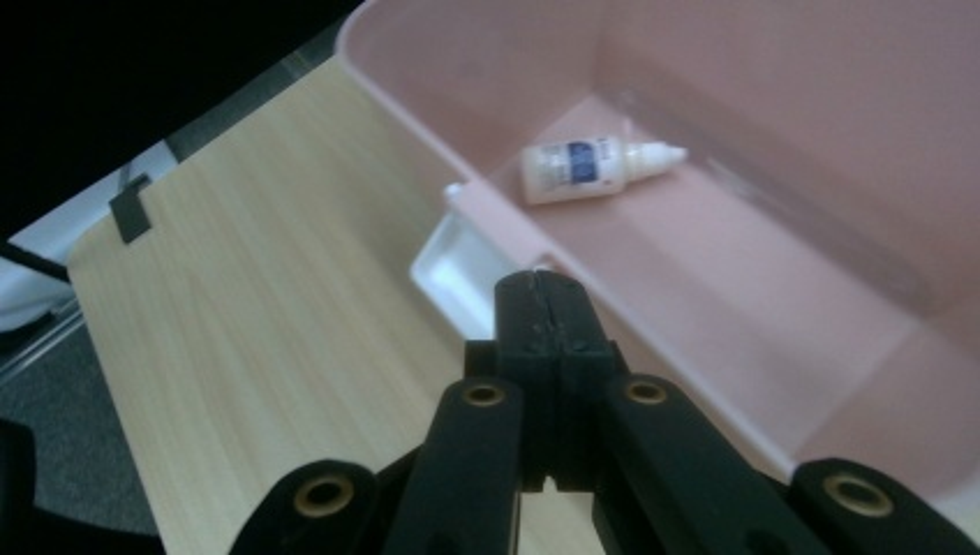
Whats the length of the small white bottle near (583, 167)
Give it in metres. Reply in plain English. The estimate for the length of the small white bottle near (583, 167) is 0.084 metres.
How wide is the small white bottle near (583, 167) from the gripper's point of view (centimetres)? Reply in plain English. Width-wise, the small white bottle near (583, 167) comes in at 2.9 centimetres.
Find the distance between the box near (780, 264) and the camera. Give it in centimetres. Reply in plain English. The distance between the lens and the box near (780, 264) is 23.9 centimetres.
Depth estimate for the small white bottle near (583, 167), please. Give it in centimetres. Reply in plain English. The distance between the lens and the small white bottle near (583, 167) is 25.1 centimetres.
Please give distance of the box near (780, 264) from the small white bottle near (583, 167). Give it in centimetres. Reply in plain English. The distance of the box near (780, 264) from the small white bottle near (583, 167) is about 10.5 centimetres.
